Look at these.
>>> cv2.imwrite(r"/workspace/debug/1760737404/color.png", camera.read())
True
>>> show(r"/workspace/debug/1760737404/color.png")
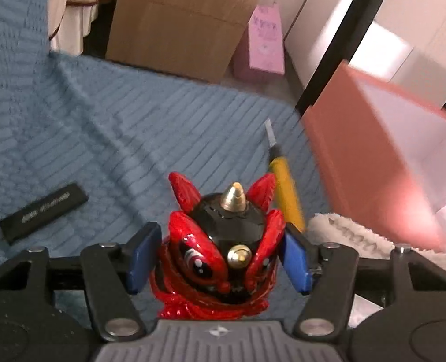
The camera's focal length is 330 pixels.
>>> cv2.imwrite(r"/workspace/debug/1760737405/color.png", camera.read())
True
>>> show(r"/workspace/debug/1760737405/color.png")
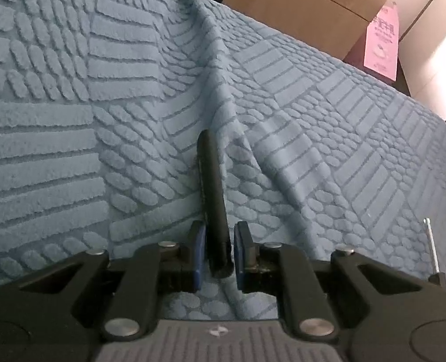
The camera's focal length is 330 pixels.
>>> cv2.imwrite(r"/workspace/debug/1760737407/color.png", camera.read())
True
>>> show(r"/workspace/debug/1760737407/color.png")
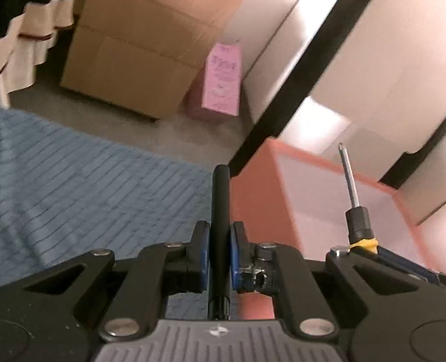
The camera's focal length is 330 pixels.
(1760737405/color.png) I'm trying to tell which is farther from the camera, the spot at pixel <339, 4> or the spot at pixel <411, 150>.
The spot at pixel <339, 4>.

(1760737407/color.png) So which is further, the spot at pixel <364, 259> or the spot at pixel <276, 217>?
The spot at pixel <276, 217>.

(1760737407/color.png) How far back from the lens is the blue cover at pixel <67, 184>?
Around 35.9 centimetres.

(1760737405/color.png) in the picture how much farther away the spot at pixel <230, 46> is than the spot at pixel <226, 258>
Around 12.5 centimetres.

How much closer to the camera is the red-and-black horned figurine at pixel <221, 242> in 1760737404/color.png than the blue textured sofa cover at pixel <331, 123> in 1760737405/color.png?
13.4 centimetres.

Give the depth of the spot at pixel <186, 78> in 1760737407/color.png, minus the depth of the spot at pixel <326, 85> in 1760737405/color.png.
71.0 centimetres.

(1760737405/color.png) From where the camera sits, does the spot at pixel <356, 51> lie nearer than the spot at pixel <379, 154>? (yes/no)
No.

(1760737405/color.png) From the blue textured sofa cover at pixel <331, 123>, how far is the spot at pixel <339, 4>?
Around 69.6 centimetres.

